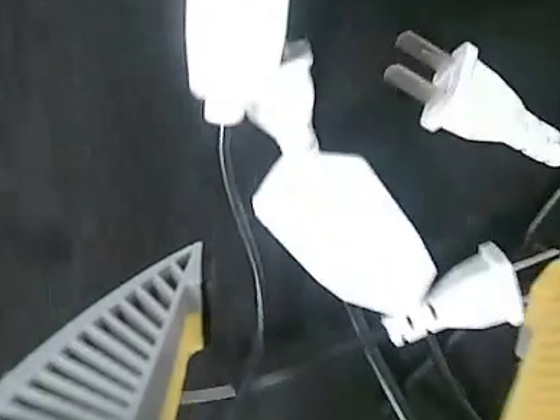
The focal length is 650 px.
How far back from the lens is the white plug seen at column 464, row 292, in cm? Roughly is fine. From where the picture was taken, the white plug seen at column 464, row 292 is about 20 cm away.
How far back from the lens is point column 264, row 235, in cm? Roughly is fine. From where the picture was taken, point column 264, row 235 is about 20 cm away.
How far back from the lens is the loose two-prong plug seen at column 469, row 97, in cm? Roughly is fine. From where the picture was taken, the loose two-prong plug seen at column 469, row 97 is about 17 cm away.
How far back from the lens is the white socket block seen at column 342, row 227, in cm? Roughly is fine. From where the picture was taken, the white socket block seen at column 342, row 227 is about 18 cm away.
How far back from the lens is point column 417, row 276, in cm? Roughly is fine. From where the picture was taken, point column 417, row 276 is about 19 cm away.
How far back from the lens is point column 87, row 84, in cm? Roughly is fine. From where the picture was taken, point column 87, row 84 is about 18 cm away.
